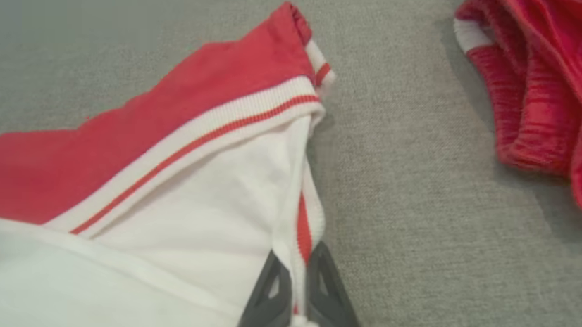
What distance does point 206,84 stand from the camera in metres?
0.131

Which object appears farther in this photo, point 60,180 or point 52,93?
point 52,93

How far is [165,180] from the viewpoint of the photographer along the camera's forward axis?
0.115 m

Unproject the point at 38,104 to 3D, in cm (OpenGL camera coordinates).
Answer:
(-13.3, 3.1, -18.6)

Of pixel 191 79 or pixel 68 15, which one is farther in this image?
pixel 68 15

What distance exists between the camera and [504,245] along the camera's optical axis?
11.4 cm

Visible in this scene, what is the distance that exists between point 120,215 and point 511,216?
0.445 feet

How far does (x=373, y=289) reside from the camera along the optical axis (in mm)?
107

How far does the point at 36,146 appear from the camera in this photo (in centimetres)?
15.0

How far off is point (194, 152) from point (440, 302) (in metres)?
0.092

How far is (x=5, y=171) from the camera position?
5.58 inches

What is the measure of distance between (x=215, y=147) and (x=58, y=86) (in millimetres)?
137

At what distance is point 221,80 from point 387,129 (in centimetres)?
7.1

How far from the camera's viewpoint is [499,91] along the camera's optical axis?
153mm

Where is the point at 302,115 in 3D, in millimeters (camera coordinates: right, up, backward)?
(3, 15, -112)

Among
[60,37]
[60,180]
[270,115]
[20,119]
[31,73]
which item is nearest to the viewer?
[270,115]

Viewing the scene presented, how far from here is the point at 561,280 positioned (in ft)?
0.344

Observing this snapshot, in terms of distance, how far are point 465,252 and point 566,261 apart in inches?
1.27

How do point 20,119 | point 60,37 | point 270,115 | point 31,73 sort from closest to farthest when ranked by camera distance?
point 270,115 → point 20,119 → point 31,73 → point 60,37

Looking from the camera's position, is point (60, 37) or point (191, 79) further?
point (60, 37)

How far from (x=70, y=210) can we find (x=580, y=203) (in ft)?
0.556

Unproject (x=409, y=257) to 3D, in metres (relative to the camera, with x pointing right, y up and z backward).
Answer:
(0.039, -0.031, -0.113)

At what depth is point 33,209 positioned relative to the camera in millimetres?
127
